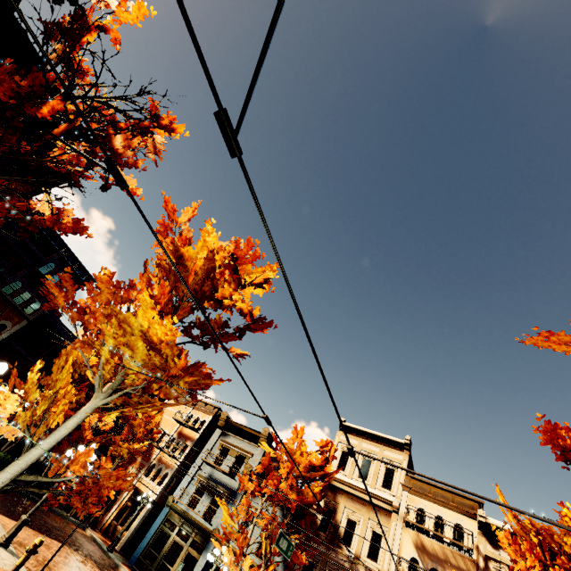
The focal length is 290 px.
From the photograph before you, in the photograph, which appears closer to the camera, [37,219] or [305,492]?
[37,219]

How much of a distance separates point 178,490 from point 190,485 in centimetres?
90

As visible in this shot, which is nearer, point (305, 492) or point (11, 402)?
point (11, 402)

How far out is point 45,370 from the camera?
24375 millimetres

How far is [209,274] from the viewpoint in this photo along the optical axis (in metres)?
7.18

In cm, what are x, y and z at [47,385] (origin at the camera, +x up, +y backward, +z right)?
(-230, -653, -544)

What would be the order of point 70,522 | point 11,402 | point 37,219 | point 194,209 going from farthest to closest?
point 70,522 → point 194,209 → point 37,219 → point 11,402

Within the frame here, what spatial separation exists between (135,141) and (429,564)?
76.4 ft

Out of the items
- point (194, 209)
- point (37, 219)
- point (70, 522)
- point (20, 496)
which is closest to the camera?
point (37, 219)

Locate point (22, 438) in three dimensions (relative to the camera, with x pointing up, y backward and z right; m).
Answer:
(-9.55, -17.81, -16.39)

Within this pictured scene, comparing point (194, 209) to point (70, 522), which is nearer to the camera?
point (194, 209)

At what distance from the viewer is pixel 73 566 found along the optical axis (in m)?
13.3

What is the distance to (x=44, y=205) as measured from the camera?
594 centimetres

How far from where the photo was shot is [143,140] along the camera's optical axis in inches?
319

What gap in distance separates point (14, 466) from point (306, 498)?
15099 mm

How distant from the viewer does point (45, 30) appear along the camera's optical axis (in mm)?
6031

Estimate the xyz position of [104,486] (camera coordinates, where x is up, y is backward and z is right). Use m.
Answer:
(-4.78, -6.78, -4.29)

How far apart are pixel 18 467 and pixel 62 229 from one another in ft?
16.5

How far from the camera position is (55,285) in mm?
6754

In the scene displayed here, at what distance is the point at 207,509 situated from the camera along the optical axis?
21281 millimetres

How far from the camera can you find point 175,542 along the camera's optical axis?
2009 centimetres

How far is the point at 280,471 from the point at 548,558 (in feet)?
38.7

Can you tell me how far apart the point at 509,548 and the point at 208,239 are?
17782mm
